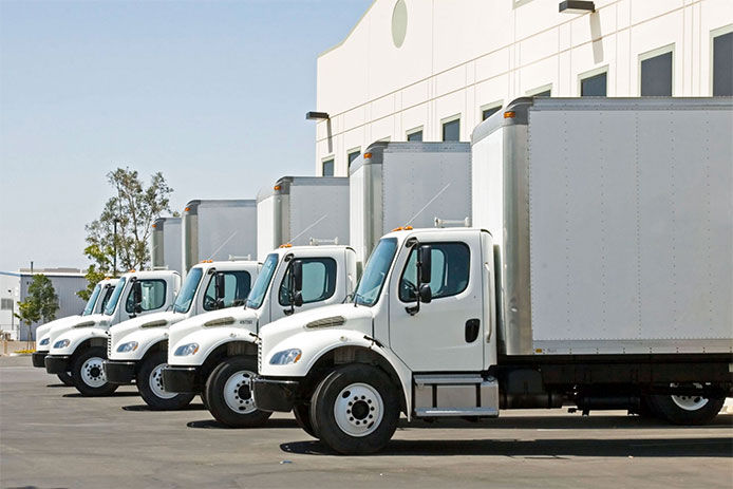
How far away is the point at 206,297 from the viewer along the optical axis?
20.1m

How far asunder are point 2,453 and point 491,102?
1758 centimetres

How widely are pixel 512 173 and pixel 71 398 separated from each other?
42.8 feet

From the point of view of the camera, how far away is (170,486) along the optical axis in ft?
35.9

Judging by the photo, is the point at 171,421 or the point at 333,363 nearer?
the point at 333,363

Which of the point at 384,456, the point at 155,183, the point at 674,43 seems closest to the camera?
the point at 384,456

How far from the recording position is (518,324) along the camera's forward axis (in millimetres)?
13297

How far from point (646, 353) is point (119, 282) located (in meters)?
14.0

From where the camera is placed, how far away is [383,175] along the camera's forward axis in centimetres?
1748

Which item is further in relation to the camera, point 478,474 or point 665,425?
point 665,425

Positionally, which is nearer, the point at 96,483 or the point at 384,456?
the point at 96,483

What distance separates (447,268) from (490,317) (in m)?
0.72

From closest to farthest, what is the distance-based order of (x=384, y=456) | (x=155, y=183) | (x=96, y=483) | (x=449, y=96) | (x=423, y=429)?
1. (x=96, y=483)
2. (x=384, y=456)
3. (x=423, y=429)
4. (x=449, y=96)
5. (x=155, y=183)

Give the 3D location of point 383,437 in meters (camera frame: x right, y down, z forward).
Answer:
(0.19, 2.07, 13.20)

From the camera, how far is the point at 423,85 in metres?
32.8

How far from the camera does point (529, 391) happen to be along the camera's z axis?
13516 mm

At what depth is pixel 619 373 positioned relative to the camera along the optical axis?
13727 mm

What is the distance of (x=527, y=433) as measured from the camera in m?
16.0

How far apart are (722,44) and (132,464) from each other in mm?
12927

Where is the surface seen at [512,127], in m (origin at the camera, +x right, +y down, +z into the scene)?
(1.58, -1.27, 13.32)

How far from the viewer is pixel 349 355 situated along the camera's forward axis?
13.5 m

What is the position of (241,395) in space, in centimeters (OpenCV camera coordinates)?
(-170, 205, 1675)

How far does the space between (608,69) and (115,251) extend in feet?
126
